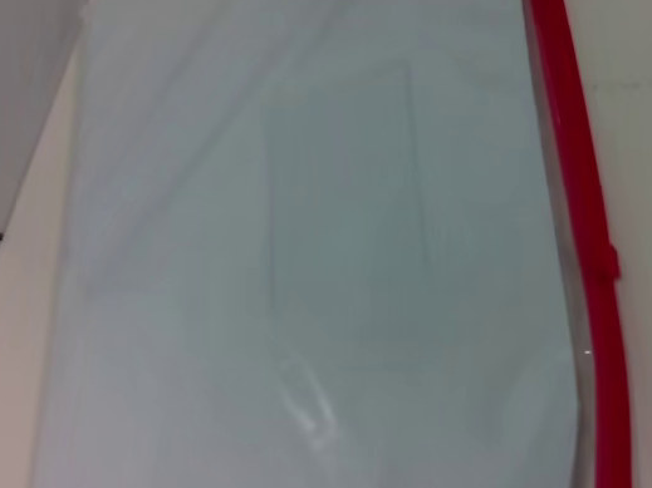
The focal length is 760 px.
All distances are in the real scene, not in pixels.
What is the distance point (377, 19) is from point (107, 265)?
0.154 meters

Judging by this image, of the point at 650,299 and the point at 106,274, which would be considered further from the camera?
the point at 106,274

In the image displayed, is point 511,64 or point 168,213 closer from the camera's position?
point 511,64

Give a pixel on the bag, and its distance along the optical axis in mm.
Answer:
(314, 260), 280 mm

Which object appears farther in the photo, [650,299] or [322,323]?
[322,323]

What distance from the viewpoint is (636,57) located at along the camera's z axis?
0.813 ft

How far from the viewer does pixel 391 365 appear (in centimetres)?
25.0

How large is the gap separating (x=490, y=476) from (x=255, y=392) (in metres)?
0.090

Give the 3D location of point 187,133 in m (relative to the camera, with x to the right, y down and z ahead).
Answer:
(-0.061, -0.049, 0.337)

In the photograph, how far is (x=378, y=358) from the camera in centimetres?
25.4

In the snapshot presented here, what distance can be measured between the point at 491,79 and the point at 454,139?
0.082 feet

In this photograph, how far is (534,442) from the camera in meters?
0.220

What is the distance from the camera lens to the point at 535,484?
0.709 ft

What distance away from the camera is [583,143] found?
0.805 ft

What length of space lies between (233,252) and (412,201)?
7.7 centimetres

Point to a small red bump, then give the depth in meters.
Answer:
(611,262), 0.228 meters

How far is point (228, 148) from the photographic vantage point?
1.056ft

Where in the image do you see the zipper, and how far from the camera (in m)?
(579, 185), 0.241 m

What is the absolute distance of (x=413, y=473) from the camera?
0.234 m

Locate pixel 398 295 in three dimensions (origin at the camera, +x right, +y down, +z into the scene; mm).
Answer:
(25, 17, 258)
